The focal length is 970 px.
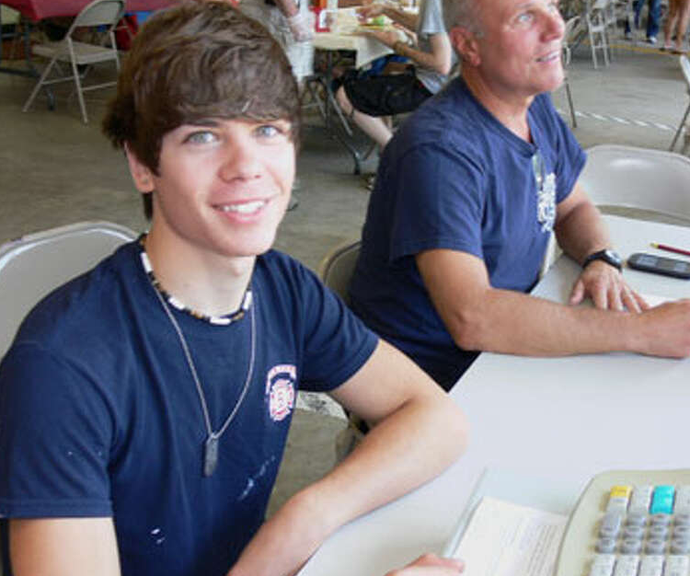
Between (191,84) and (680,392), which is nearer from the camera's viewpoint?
(191,84)

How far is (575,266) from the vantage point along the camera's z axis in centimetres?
213

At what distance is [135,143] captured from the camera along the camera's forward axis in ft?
3.65

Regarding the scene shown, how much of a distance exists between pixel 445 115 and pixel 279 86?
2.98 ft

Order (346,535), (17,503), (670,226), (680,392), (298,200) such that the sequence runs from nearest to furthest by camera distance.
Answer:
(17,503), (346,535), (680,392), (670,226), (298,200)

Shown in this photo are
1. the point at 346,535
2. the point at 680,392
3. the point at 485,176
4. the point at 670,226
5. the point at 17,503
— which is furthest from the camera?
the point at 670,226

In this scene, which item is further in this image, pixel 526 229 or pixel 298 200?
pixel 298 200

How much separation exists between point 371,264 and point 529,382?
0.57 meters

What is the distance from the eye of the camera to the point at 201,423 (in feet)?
3.78

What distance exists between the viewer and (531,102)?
2.17m

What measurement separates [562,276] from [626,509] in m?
1.09

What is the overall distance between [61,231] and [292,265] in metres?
0.67

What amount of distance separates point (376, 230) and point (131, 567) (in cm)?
100

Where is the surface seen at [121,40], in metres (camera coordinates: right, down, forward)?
(-1.98, -2.20, 8.64)

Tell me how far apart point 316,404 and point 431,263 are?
57.5 inches

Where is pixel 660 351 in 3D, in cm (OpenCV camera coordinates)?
(53, 11, 164)

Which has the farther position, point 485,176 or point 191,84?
point 485,176

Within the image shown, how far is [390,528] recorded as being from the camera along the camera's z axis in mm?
1169

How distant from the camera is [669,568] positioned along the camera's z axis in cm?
90

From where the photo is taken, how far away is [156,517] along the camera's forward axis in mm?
1137

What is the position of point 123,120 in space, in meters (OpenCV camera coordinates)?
(-0.25, -0.19, 1.12)

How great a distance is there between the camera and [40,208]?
486 centimetres

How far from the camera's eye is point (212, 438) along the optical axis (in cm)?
116
